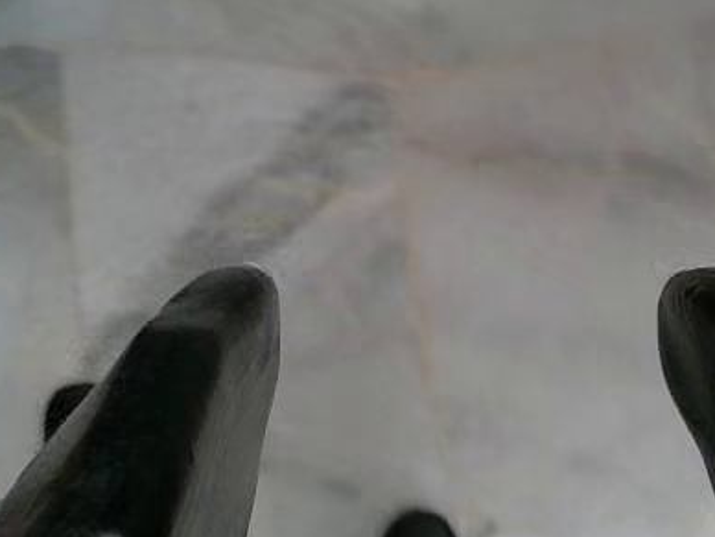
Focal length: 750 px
**I'd like the distance from the camera to pixel <43, 13>. In inches, please.**
31.2 inches

**From this vantage point, how far off is pixel <100, 95>? In inches, please.**
29.9 inches

**what depth is pixel <157, 240> at
In inches, please.**
28.7 inches

**Which lies at a shorter distance from the camera: pixel <126, 277> or pixel <161, 386>?**
pixel <161, 386>

**please estimate depth for pixel <187, 360>
In inches, please.**
2.7 inches

**How far apart are pixel <161, 386> and pixel <126, 277> in real space, point to point? In inches, please.**
27.4 inches

**Please give distance of pixel <43, 13> from pixel <100, 95>. In inches, please.**
4.9 inches

**What distance is there between pixel <187, 360> and pixel <87, 102>? In inches, please.**
30.1 inches

